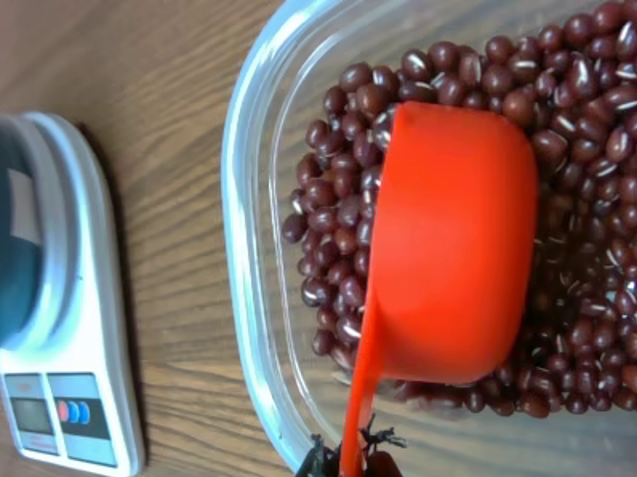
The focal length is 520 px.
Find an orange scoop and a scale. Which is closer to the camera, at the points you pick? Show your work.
Orange scoop: pixel (458, 194), depth ≈ 9.6 cm
Scale: pixel (64, 360), depth ≈ 30.0 cm
Depths: 9.6 < 30.0
Closer: orange scoop
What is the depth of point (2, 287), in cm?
25.3
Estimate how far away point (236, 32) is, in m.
0.23
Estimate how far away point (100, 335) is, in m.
0.28
